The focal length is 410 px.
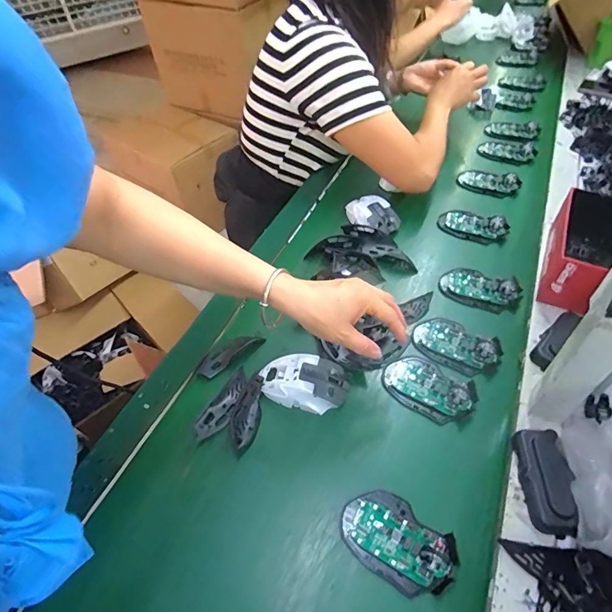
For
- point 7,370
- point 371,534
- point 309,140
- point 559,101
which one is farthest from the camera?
point 559,101

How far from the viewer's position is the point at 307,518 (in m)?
0.453

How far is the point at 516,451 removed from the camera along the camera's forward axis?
0.476 meters

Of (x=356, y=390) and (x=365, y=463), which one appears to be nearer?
(x=365, y=463)

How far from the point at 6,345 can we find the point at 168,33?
190.4 centimetres

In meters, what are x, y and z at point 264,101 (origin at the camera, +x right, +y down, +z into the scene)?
(-0.079, -0.390, 0.792)

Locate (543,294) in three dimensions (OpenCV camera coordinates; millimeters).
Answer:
(353, -18, 615)

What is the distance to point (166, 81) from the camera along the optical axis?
1.848 metres

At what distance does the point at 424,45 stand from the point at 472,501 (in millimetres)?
1409

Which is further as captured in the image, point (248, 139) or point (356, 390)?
point (248, 139)

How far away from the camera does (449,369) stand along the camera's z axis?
0.553m

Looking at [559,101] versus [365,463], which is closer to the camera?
[365,463]

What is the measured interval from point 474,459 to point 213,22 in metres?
1.809

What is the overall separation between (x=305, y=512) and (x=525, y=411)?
0.970 ft

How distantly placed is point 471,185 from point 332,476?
0.623 meters

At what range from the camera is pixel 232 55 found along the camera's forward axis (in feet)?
5.443

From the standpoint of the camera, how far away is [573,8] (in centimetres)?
114.6

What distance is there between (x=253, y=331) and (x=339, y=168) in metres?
0.455

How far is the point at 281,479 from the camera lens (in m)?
0.483

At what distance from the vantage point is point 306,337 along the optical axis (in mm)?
594

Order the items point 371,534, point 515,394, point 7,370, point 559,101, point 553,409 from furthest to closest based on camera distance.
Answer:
point 559,101
point 515,394
point 553,409
point 371,534
point 7,370

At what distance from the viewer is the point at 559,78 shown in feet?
3.545

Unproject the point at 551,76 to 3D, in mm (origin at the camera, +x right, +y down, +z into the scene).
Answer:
(644, -601, 1087)
